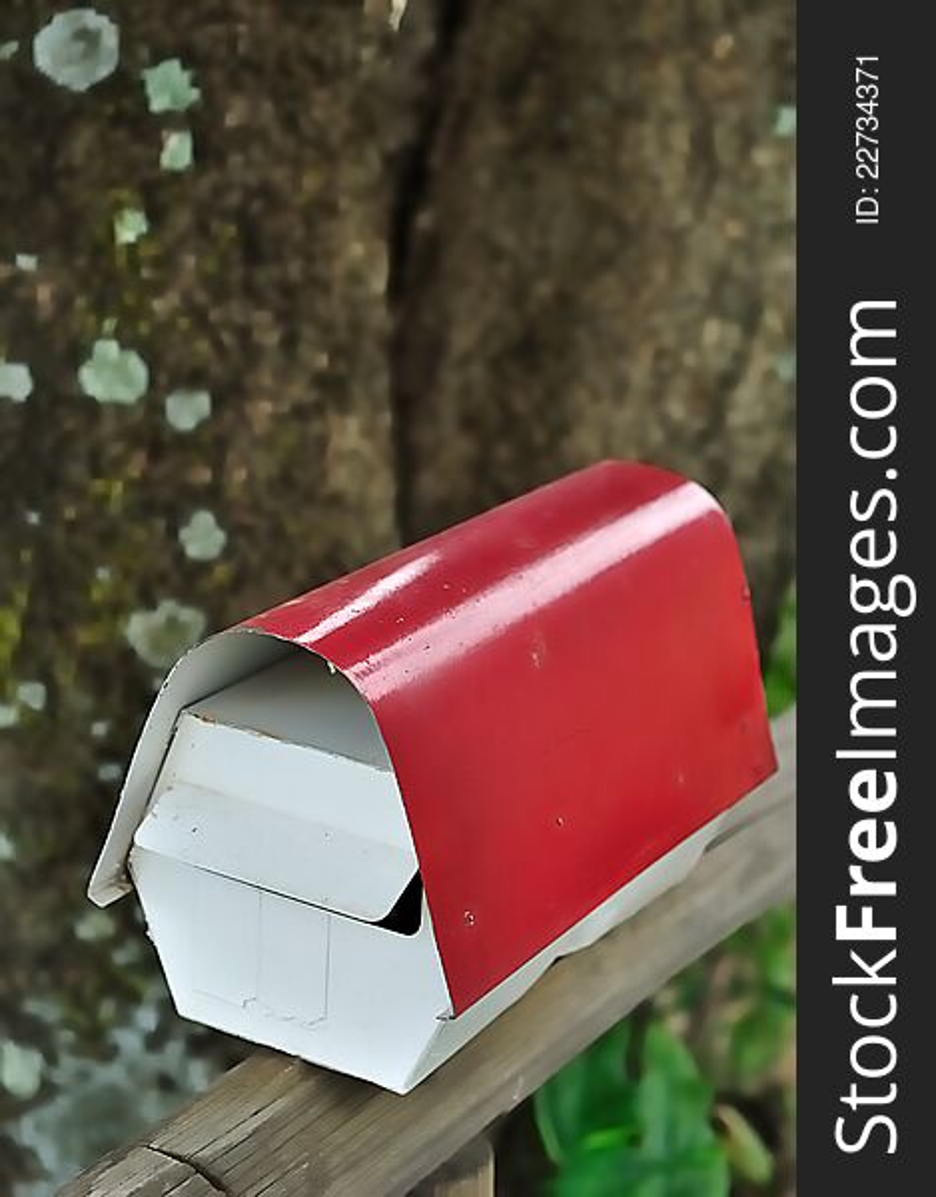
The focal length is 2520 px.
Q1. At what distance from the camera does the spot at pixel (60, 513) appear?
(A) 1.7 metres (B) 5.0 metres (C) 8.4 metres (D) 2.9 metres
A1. A

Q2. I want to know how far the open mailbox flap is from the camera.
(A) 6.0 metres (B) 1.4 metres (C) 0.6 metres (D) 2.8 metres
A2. B

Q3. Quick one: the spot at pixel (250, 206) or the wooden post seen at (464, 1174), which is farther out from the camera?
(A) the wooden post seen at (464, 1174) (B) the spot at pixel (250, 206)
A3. B

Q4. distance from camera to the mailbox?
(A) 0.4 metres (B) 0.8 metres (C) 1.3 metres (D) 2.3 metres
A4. C

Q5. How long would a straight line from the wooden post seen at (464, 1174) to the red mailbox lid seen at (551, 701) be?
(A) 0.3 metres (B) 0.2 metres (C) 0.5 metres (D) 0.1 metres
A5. A

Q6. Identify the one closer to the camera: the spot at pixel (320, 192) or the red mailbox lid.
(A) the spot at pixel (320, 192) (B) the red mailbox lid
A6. B

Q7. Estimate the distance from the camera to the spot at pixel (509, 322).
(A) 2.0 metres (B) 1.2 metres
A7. A

